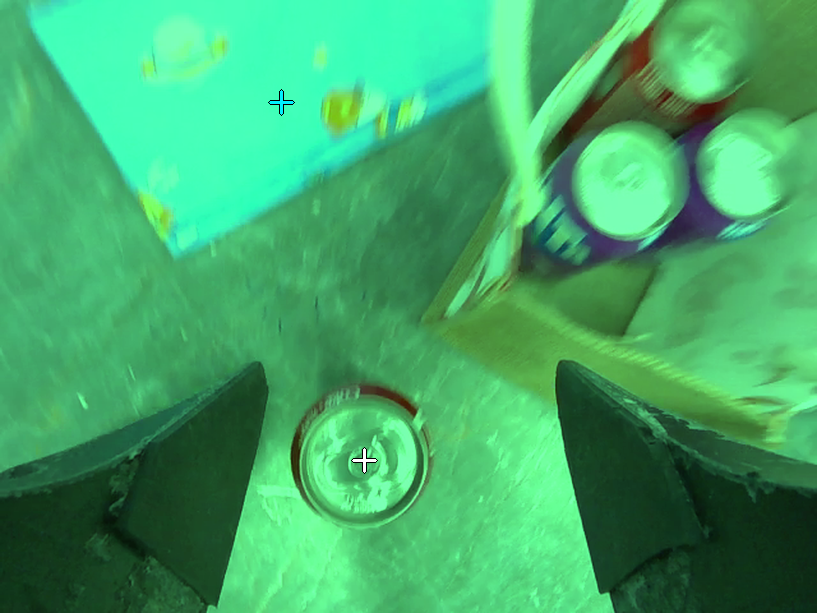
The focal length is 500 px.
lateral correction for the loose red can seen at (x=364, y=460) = left
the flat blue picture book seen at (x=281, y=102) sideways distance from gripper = left by 9 cm
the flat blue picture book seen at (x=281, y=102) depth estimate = 33 cm
